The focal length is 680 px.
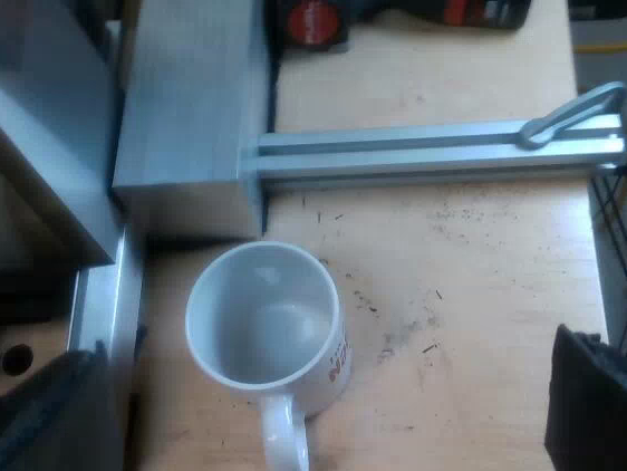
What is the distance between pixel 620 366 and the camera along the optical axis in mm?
93

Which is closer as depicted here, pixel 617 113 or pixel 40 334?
pixel 40 334

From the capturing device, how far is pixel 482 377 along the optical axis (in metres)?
0.425

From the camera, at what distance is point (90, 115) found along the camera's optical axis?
0.400 m

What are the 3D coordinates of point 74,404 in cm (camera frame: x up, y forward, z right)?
(-2.3, 9.2, -3.2)

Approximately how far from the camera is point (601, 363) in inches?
3.72

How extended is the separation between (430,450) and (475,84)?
0.909ft

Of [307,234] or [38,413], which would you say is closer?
[38,413]

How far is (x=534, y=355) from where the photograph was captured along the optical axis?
1.402ft

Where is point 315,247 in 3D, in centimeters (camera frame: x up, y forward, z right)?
(-0.8, 48.0, 0.1)

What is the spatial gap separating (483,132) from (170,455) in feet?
0.979

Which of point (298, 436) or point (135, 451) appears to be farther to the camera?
point (135, 451)

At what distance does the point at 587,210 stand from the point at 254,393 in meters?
0.268

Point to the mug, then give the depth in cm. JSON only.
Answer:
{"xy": [263, 318], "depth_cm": 44.5}

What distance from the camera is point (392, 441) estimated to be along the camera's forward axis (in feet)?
1.360

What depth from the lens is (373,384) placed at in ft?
1.415

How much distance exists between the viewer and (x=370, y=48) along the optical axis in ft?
1.814

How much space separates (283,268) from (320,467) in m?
0.125
